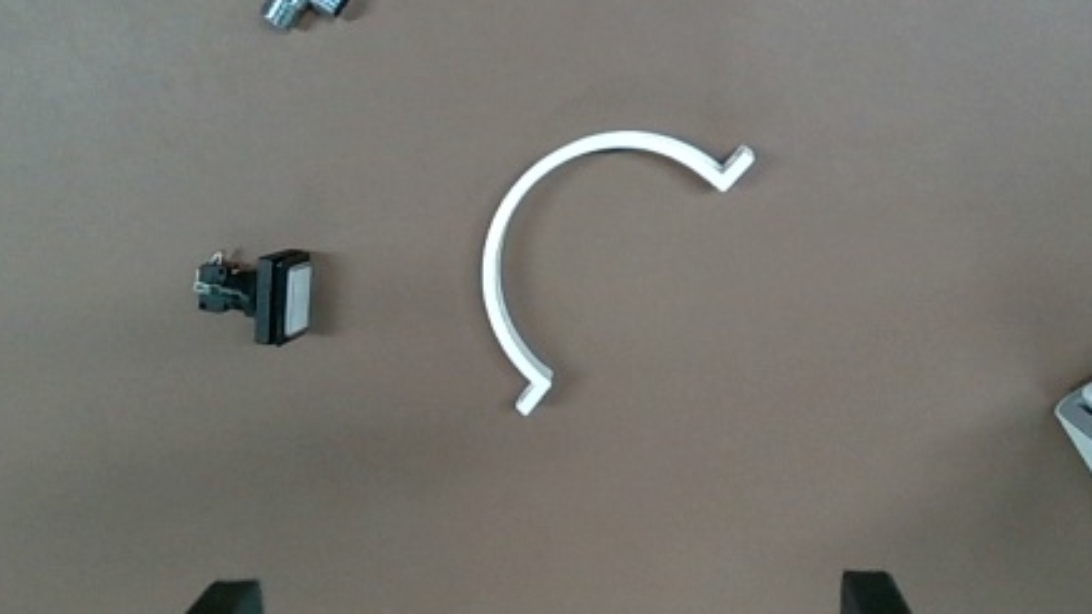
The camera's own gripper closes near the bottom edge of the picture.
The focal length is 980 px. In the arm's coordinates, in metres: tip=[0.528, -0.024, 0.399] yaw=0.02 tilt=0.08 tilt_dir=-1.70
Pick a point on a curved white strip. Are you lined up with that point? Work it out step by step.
Curved white strip: pixel (720, 172)
Going straight down, the gripper lands at: (610, 218)
Error right in the image: about 0.063 m
Error up in the image: about 0.028 m
Image right, in the arm's axes = (cos(yaw), sin(yaw)) = (cos(0.02), sin(0.02)) = (1.000, 0.020)
Image up, in the arm's axes = (-sin(yaw), cos(yaw)) = (-0.020, 1.000)
Move = error right * image right + error up * image up = 0.063 * (1.000, 0.020) + 0.028 * (-0.020, 1.000) = (0.062, 0.029) m
Goal = tip + move = (0.528, -0.024) + (0.062, 0.029) = (0.590, 0.005) m
Length of the move = sqrt(0.062^2 + 0.029^2) = 0.068 m
Lined up (within 0.02 m)? 0.068 >= 0.02, so no
